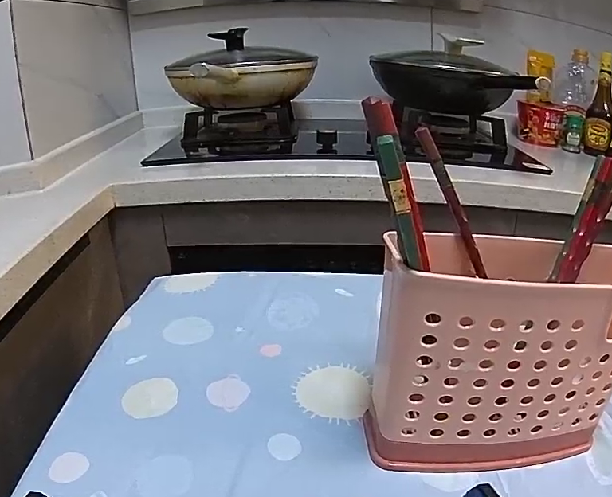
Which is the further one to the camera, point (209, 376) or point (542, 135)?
point (542, 135)

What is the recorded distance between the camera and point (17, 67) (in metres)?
0.674

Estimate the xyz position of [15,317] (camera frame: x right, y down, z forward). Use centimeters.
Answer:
(-31.7, 6.4, 46.8)

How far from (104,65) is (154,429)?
38.53 inches

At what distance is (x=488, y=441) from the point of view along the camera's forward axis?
293 millimetres

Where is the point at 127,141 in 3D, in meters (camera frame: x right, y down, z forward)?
(-0.416, -0.271, 1.110)

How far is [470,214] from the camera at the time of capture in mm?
776

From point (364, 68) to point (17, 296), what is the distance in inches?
40.62

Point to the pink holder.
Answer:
(496, 354)

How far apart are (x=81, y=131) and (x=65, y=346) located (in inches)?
20.49

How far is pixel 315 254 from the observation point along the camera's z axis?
31.93 inches

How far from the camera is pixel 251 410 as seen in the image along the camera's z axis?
349 mm

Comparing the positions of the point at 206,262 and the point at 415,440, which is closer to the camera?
the point at 415,440

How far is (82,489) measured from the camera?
269 mm

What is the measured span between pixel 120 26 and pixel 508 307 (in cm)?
120.6

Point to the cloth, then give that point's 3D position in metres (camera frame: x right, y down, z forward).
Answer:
(221, 470), at (-0.055, 0.145, 0.295)

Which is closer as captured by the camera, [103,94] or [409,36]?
[103,94]

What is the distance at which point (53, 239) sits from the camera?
563 millimetres

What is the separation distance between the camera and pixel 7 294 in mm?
455
